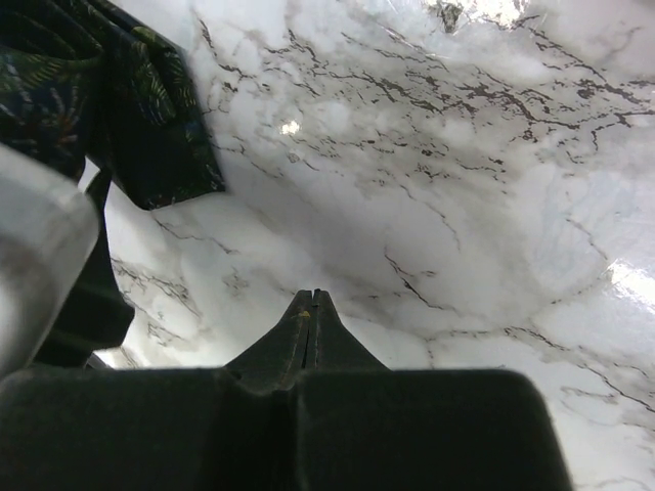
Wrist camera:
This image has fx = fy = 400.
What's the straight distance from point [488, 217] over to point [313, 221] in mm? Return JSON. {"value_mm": 66}
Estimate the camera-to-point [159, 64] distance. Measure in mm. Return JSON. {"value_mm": 156}
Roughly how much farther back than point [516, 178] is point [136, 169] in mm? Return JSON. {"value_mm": 66}
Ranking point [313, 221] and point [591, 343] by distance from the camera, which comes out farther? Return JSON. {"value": "point [313, 221]"}
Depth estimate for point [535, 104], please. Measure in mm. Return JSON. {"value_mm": 111}
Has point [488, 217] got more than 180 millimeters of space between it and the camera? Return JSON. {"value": false}
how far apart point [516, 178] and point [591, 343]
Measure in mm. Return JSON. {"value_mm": 58}
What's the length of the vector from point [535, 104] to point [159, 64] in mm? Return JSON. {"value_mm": 136}
